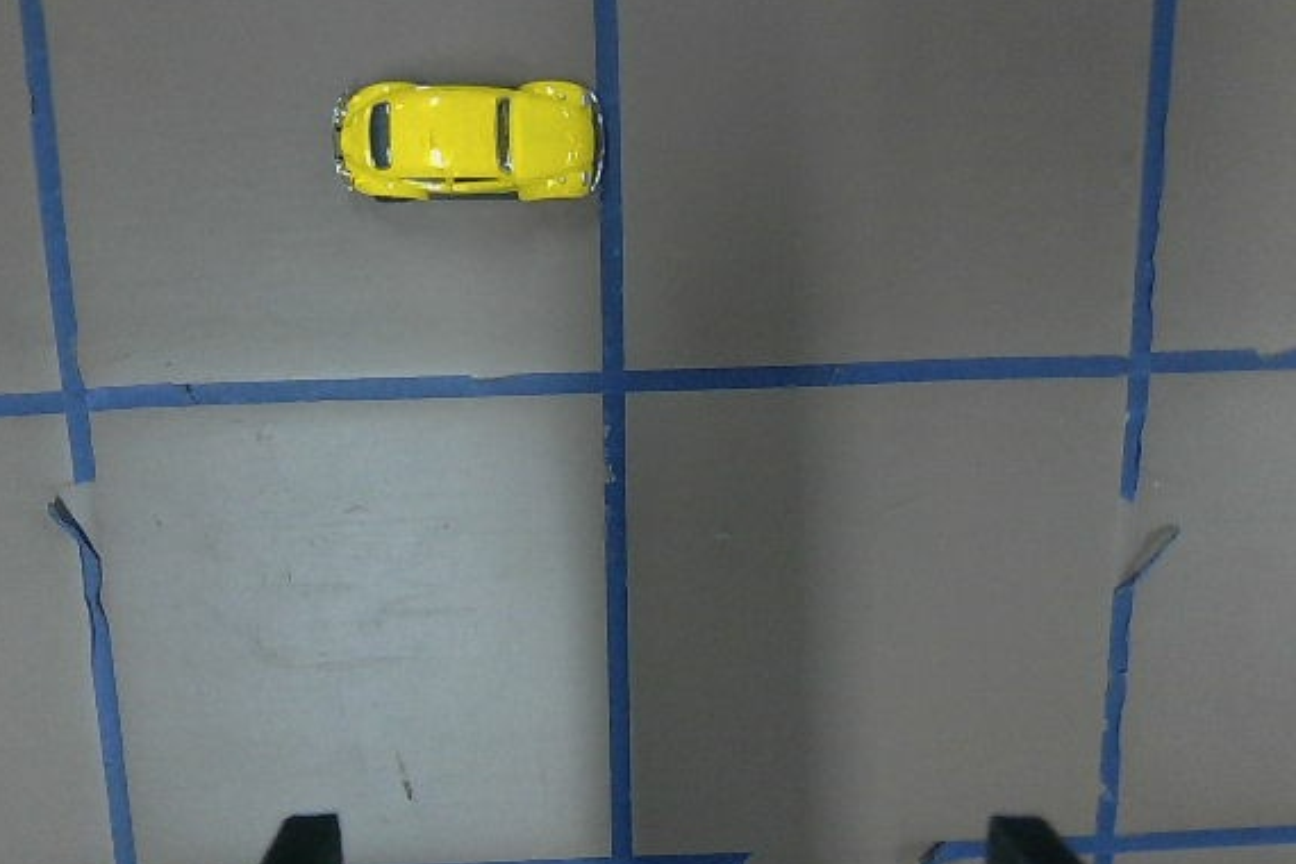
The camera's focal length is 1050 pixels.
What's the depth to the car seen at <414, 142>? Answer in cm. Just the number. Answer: 43.4
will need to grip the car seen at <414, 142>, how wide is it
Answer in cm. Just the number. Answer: 4.4
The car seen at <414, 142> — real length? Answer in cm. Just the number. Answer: 11.4
